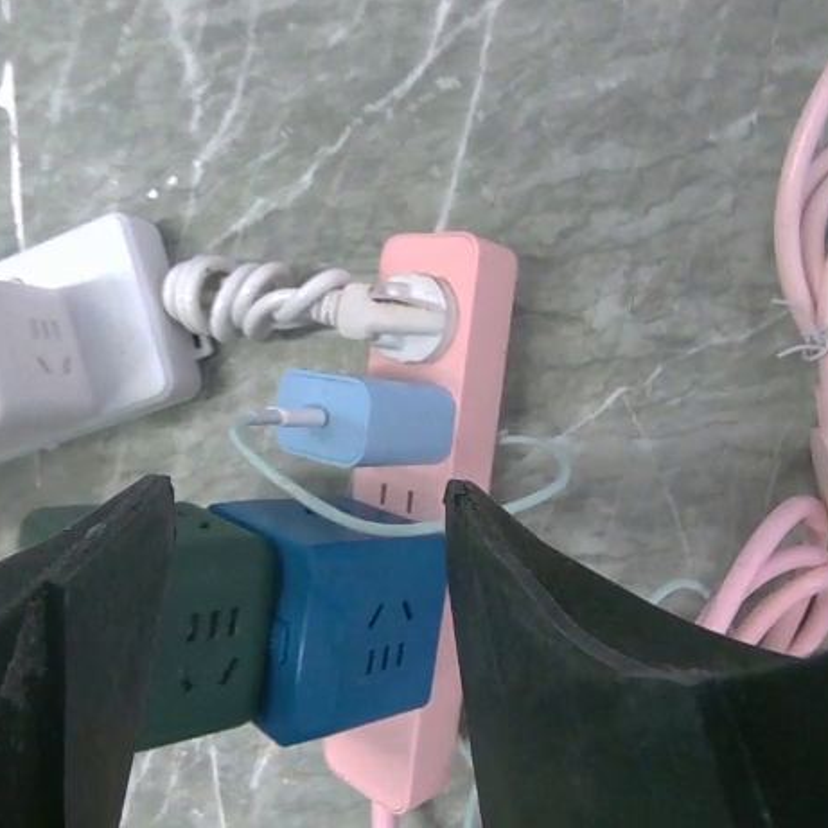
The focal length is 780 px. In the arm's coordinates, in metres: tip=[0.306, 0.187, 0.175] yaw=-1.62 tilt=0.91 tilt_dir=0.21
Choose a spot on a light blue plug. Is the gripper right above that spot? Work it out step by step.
Light blue plug: at (387, 428)
Where the gripper would land: (426, 450)
Gap right in the picture ≈ -0.010 m
Gap up in the picture ≈ 0.007 m
Picture right, in the arm's axes = (cos(yaw), sin(yaw)) = (cos(-1.62), sin(-1.62)) = (-0.049, -0.999)
Picture up, in the arm's axes = (-sin(yaw), cos(yaw)) = (0.999, -0.049)
Move = gap right × picture right + gap up × picture up = -0.010 × (-0.049, -0.999) + 0.007 × (0.999, -0.049) = (0.007, 0.010) m
Target = tip + move = (0.306, 0.187) + (0.007, 0.010) = (0.313, 0.197) m
Length of the move = √(0.007² + 0.010²) = 0.012 m
Lined up (within 0.02 m)? 0.012 < 0.02, so yes
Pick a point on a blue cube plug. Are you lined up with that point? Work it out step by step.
Blue cube plug: at (361, 581)
Where the gripper would land: (426, 450)
Gap right in the picture ≈ -0.012 m
Gap up in the picture ≈ -0.036 m
Picture right, in the arm's axes = (cos(yaw), sin(yaw)) = (cos(-1.62), sin(-1.62)) = (-0.049, -0.999)
Picture up, in the arm's axes = (-sin(yaw), cos(yaw)) = (0.999, -0.049)
Move = gap right × picture right + gap up × picture up = -0.012 × (-0.049, -0.999) + (-0.036) × (0.999, -0.049) = (-0.035, 0.014) m
Target = tip + move = (0.306, 0.187) + (-0.035, 0.014) = (0.271, 0.201) m
Length of the move = √((-0.035)² + 0.014²) = 0.038 m
Lined up (within 0.02 m)? 0.038 ≥ 0.02, so no
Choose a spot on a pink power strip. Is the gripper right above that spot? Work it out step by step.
Pink power strip: at (392, 755)
Where the gripper would land: (426, 450)
Gap right in the picture ≈ -0.015 m
Gap up in the picture ≈ -0.107 m
Picture right, in the arm's axes = (cos(yaw), sin(yaw)) = (cos(-1.62), sin(-1.62)) = (-0.049, -0.999)
Picture up, in the arm's axes = (-sin(yaw), cos(yaw)) = (0.999, -0.049)
Move = gap right × picture right + gap up × picture up = -0.015 × (-0.049, -0.999) + (-0.107) × (0.999, -0.049) = (-0.106, 0.020) m
Target = tip + move = (0.306, 0.187) + (-0.106, 0.020) = (0.200, 0.207) m
Length of the move = √((-0.106)² + 0.020²) = 0.108 m
Lined up (within 0.02 m)? 0.108 ≥ 0.02, so no
